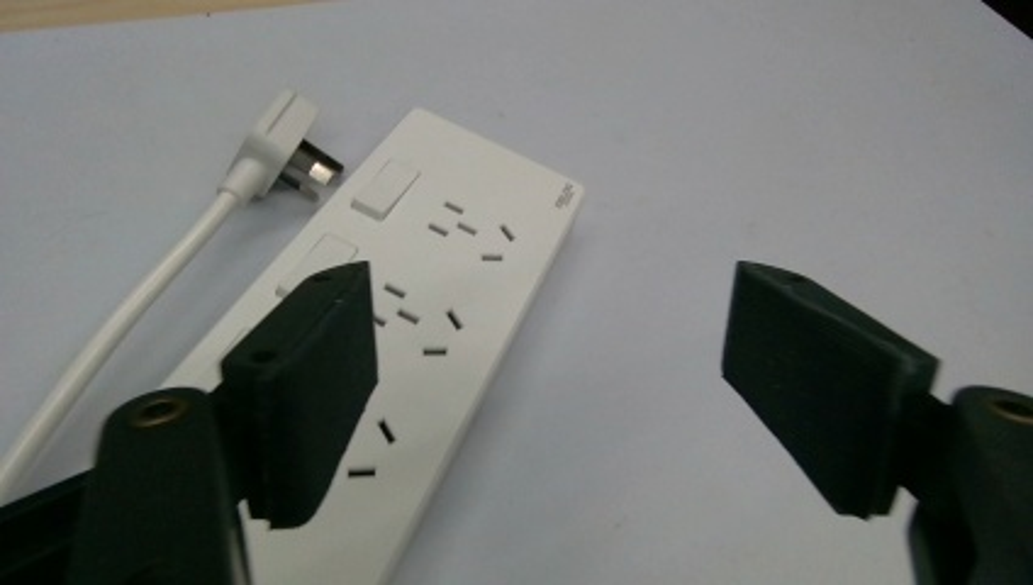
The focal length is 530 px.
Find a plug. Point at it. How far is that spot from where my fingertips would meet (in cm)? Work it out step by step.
Where the fingertips would meet: pixel (563, 302), depth ≈ 11.2 cm
Plug: pixel (278, 154), depth ≈ 19.9 cm
Forward = object depth - fingertip depth = 19.9 - 11.2 = 8.7 cm
Right of the fingertips ≈ -10.0 cm
Down from the fingertips ≈ -5.4 cm
Straight-line distance = sqrt(forward^2 + right^2 + down^2) = sqrt(8.7^2 + (-10.0)^2 + (-5.4)^2) = 14.3 cm
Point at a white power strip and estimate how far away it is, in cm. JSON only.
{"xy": [449, 210], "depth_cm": 20.8}
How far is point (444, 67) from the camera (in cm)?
28.8
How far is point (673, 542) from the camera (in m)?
0.18
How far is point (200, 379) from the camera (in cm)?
15.8
